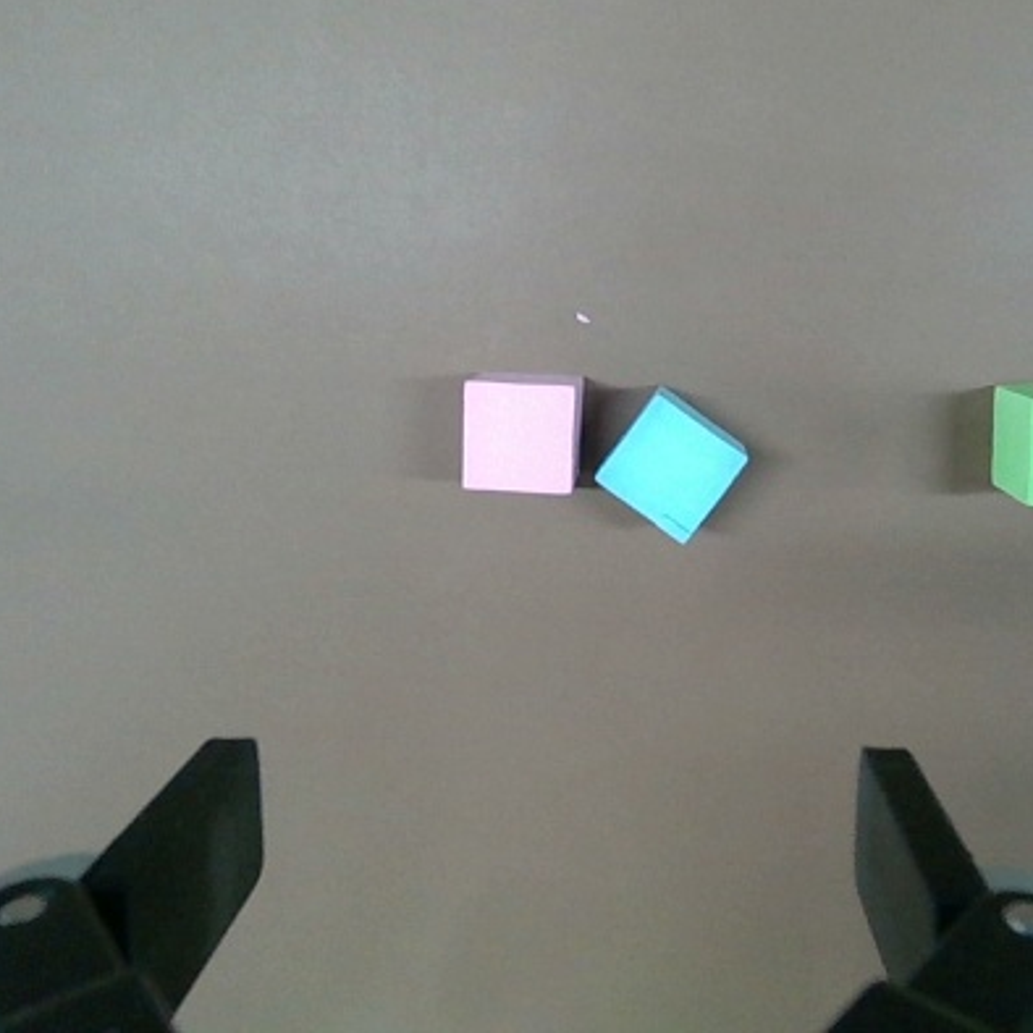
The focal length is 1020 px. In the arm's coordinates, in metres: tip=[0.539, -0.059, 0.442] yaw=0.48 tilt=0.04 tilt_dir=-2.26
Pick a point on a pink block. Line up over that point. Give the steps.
Pink block: pixel (520, 415)
Going straight down, the gripper lands at: (635, 453)
Gap right in the picture ≈ -0.061 m
Gap up in the picture ≈ 0.023 m
Picture right, in the arm's axes = (cos(yaw), sin(yaw)) = (cos(0.48), sin(0.48)) = (0.887, 0.462)
Picture up, in the arm's axes = (-sin(yaw), cos(yaw)) = (-0.462, 0.887)
Move = gap right × picture right + gap up × picture up = -0.061 × (0.887, 0.462) + 0.023 × (-0.462, 0.887) = (-0.065, -0.008) m
New position = tip + move = (0.539, -0.059) + (-0.065, -0.008) = (0.474, -0.067) m
Distance to move = √((-0.065)² + (-0.008)²) = 0.065 m
Already lined up (within 0.02 m)? 0.065 ≥ 0.02, so no
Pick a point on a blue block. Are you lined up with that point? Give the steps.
Blue block: pixel (677, 462)
Going straight down, the gripper lands at: (635, 453)
Gap right in the picture ≈ 0.023 m
Gap up in the picture ≈ -0.005 m
Picture right, in the arm's axes = (cos(yaw), sin(yaw)) = (cos(0.48), sin(0.48)) = (0.887, 0.462)
Picture up, in the arm's axes = (-sin(yaw), cos(yaw)) = (-0.462, 0.887)
Move = gap right × picture right + gap up × picture up = 0.023 × (0.887, 0.462) + (-0.005) × (-0.462, 0.887) = (0.023, 0.006) m
New position = tip + move = (0.539, -0.059) + (0.023, 0.006) = (0.562, -0.053) m
Distance to move = √(0.023² + 0.006²) = 0.024 m
Lined up (within 0.02 m)? 0.024 ≥ 0.02, so no
